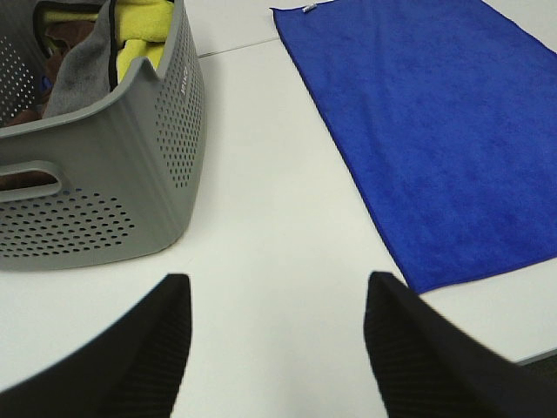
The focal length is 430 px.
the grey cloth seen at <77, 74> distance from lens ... 47.8 cm
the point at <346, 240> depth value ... 43.5 cm
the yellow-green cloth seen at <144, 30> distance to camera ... 48.5 cm
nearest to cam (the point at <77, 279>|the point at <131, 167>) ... the point at <131, 167>
